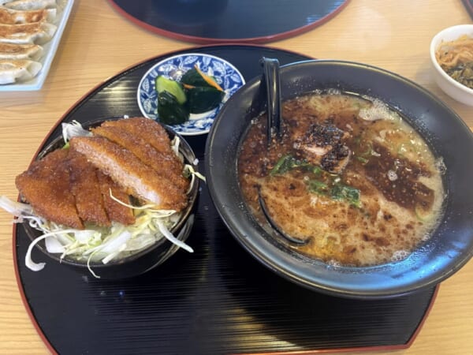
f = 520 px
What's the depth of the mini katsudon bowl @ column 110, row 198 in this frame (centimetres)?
36.8 cm

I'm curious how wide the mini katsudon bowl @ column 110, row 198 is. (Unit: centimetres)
13.0 cm

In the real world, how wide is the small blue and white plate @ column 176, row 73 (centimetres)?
10.5 cm

